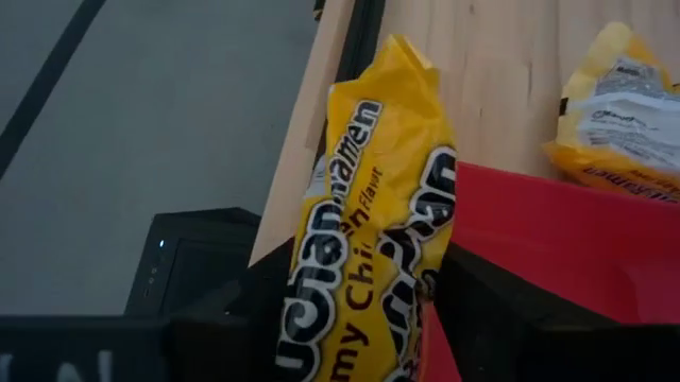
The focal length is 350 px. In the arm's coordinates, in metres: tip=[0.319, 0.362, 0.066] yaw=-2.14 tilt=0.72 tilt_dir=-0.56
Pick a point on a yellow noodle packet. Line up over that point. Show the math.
Yellow noodle packet: pixel (371, 223)
Going straight down, the gripper lands at: (374, 254)
Offset right in the image: about -0.003 m
Offset up in the image: about -0.001 m
Image right, in the arm's axes = (cos(yaw), sin(yaw)) = (cos(-2.14), sin(-2.14)) = (-0.539, -0.842)
Image up, in the arm's axes = (-sin(yaw), cos(yaw)) = (0.842, -0.539)
Move = offset right * image right + offset up * image up = -0.003 * (-0.539, -0.842) + (-0.001) * (0.842, -0.539) = (0.001, 0.003) m
Target = tip + move = (0.319, 0.362) + (0.001, 0.003) = (0.320, 0.365) m
Distance to move = sqrt(0.001^2 + 0.003^2) = 0.003 m
Already lined up (within 0.02 m)? 0.003 < 0.02, so yes
